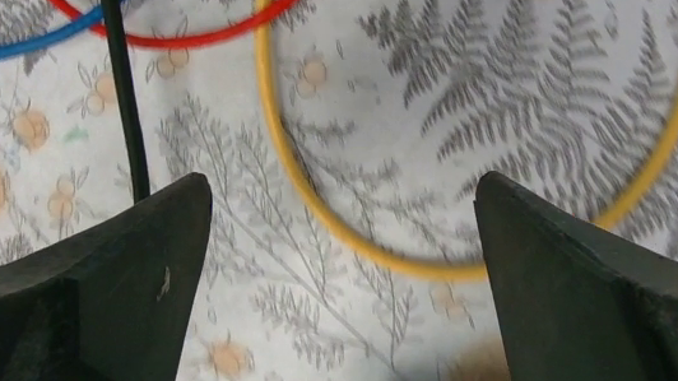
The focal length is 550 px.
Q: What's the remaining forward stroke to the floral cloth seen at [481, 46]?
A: Roughly 3.2 in ahead of the tips.
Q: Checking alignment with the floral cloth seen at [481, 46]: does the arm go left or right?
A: Right, as far as I can tell.
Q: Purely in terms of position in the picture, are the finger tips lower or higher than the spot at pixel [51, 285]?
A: The finger tips are higher in the picture.
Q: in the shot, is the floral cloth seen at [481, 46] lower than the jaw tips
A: No.
